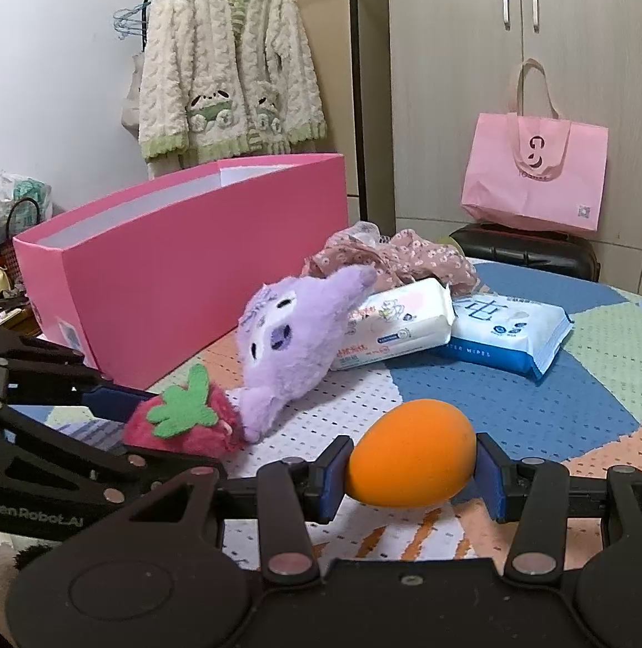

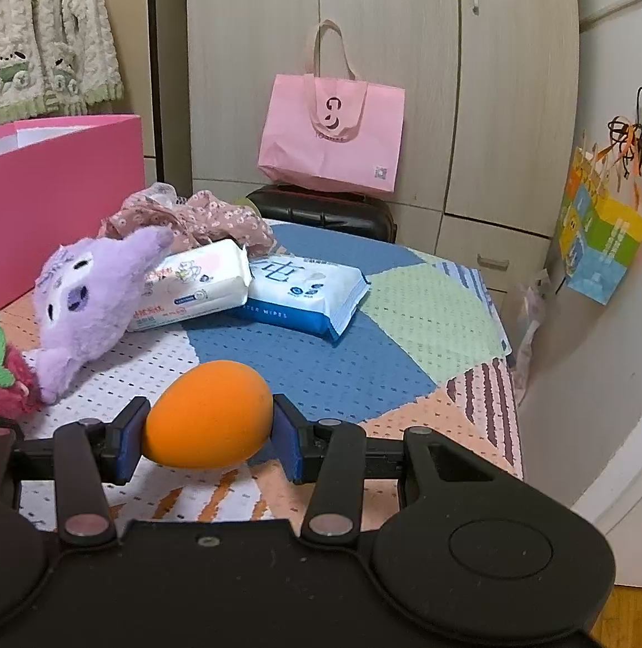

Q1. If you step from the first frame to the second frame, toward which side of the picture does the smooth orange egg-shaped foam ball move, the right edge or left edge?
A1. left edge

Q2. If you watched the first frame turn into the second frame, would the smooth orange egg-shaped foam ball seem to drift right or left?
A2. left

